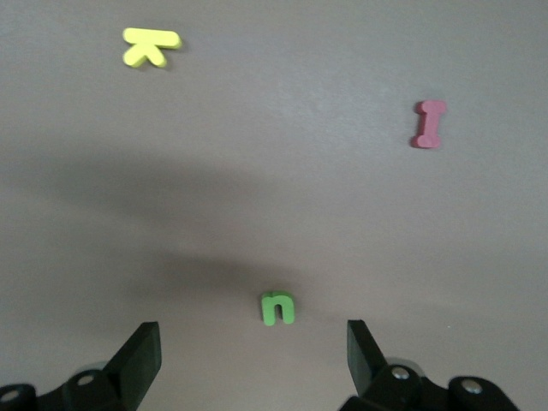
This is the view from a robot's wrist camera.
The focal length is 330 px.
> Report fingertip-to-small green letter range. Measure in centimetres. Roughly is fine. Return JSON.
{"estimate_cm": 8}
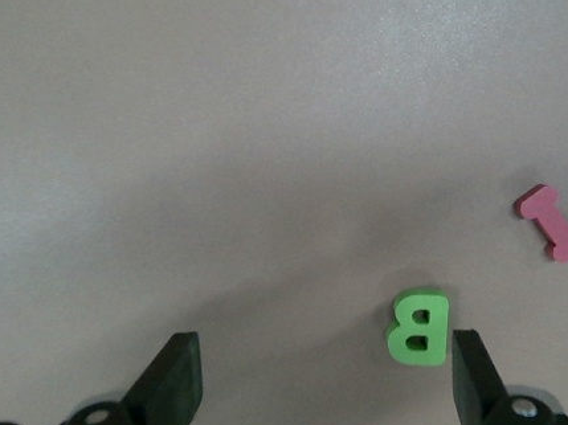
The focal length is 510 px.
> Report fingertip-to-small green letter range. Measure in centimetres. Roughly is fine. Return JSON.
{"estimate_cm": 6}
